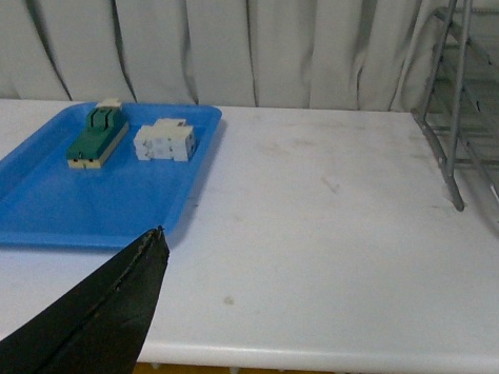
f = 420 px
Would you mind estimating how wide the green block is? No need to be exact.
approximately 0.05 m
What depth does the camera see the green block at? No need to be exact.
approximately 0.59 m
